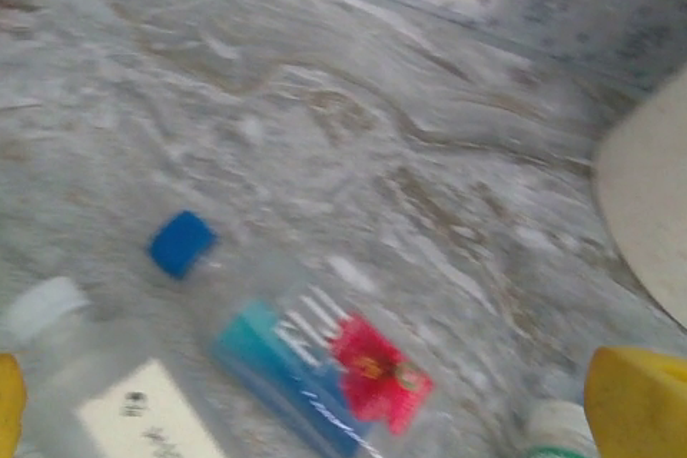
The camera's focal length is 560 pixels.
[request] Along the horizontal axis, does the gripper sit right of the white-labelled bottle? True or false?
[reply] true
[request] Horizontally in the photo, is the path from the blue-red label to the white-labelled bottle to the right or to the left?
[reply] left
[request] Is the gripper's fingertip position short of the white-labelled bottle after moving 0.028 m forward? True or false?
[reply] true
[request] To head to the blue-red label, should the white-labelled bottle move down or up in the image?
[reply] up
